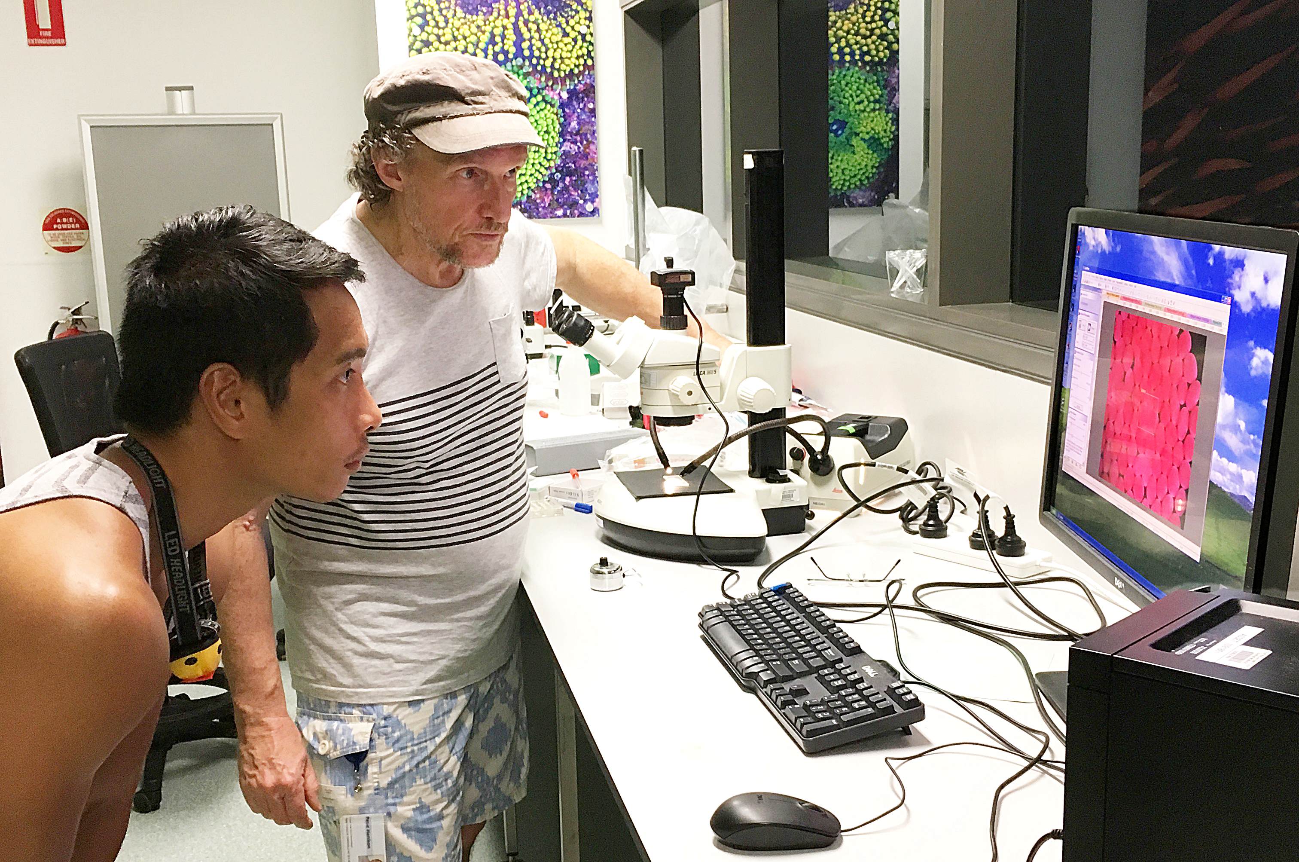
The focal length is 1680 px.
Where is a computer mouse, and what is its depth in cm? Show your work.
Location: (773, 823)
Endpoints: (711, 819), (838, 827)
Span in pixels = sqrt((838 - 711)**2 + (827 - 819)**2) = 127 px
Physical span ~ 11.7 cm
Depth = focal length * physical span / span in pixels = 1680 * 11.7 / 127 = 154.8 cm
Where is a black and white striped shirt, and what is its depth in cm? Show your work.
Location: (419, 487)
Endpoints: (376, 701), (516, 213)
Span in pixels = sqrt((516 - 376)**2 + (701 - 213)**2) = 508 px
Physical span ~ 62.8 cm
Depth = focal length * physical span / span in pixels = 1680 * 62.8 / 508 = 207.7 cm
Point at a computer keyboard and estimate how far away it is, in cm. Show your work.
Location: (808, 670)
Endpoints: (707, 605), (910, 732)
Span in pixels = sqrt((910 - 707)**2 + (732 - 605)**2) = 239 px
Physical span ~ 25.5 cm
Depth = focal length * physical span / span in pixels = 1680 * 25.5 / 239 = 179.2 cm
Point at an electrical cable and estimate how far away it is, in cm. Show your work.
Location: (711, 464)
Endpoints: (682, 298), (726, 597)
Span in pixels = sqrt((726 - 682)**2 + (597 - 298)**2) = 302 px
Physical span ~ 38.6 cm
Depth = focal length * physical span / span in pixels = 1680 * 38.6 / 302 = 214.7 cm
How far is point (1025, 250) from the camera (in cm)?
250.9
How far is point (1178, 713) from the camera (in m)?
1.268
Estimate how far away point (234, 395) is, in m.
1.654
